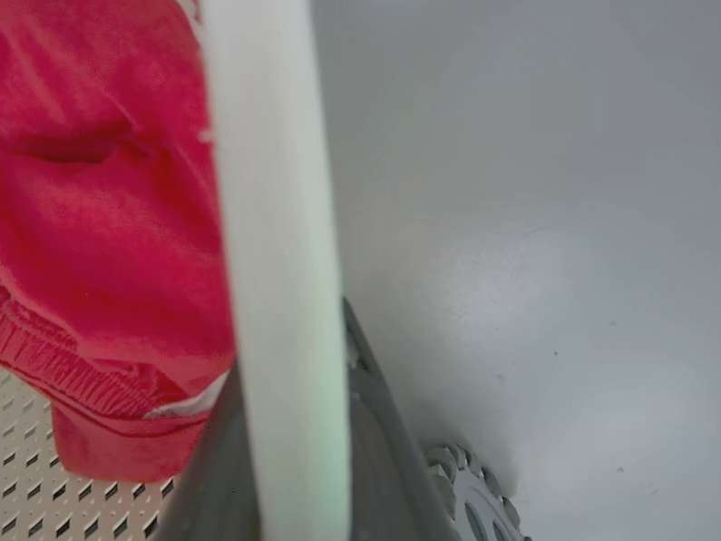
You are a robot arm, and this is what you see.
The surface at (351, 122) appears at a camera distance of 8.8 in.
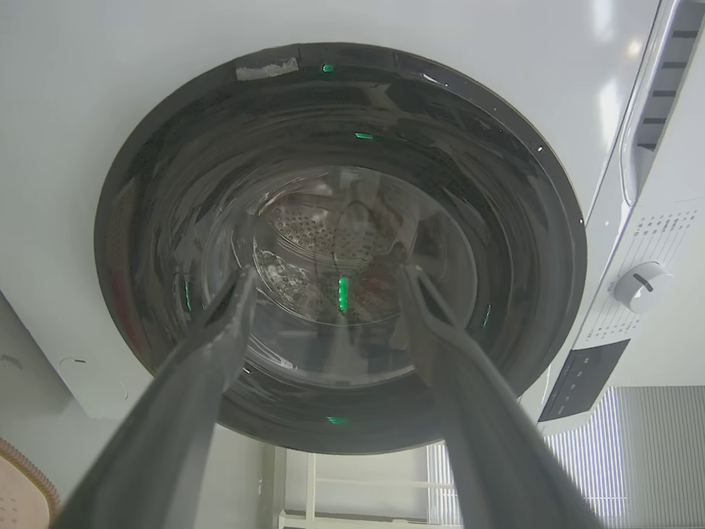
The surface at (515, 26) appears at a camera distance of 10.8 in.
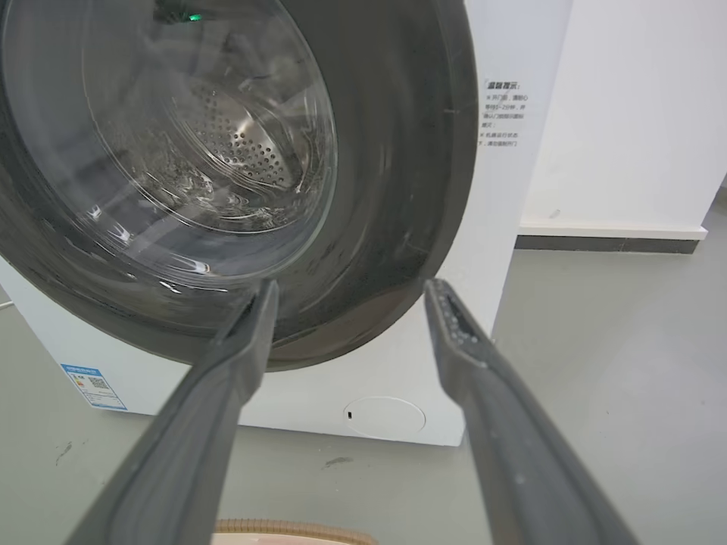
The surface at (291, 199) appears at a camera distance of 15.2 in.
